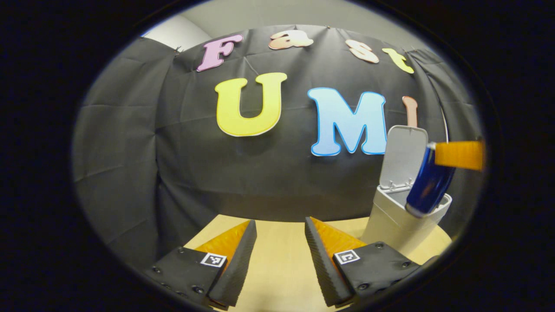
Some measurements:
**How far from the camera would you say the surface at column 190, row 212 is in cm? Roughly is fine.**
69

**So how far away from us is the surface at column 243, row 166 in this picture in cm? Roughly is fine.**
60

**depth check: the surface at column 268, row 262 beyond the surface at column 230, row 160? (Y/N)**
N

